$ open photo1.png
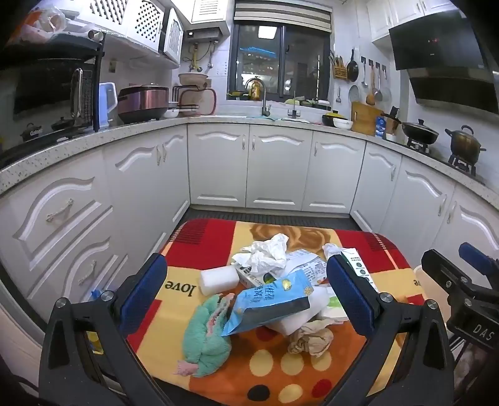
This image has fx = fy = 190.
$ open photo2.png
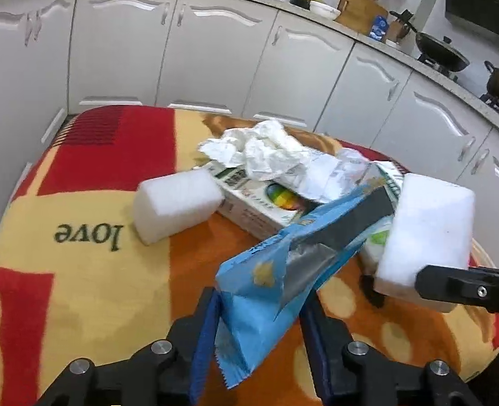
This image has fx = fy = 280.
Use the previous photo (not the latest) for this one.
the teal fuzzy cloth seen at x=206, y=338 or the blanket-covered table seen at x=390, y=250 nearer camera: The teal fuzzy cloth.
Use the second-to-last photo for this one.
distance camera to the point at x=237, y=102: 5 feet.
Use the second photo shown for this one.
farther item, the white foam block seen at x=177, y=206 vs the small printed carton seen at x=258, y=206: The small printed carton.
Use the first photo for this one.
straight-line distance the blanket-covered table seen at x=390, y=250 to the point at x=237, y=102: 6 feet.
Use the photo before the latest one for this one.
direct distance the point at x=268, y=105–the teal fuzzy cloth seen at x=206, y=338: 6 feet.
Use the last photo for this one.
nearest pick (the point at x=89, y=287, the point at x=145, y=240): The point at x=89, y=287.
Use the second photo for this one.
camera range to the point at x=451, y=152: 3 feet.
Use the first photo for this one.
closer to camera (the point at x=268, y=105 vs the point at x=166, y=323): The point at x=166, y=323.
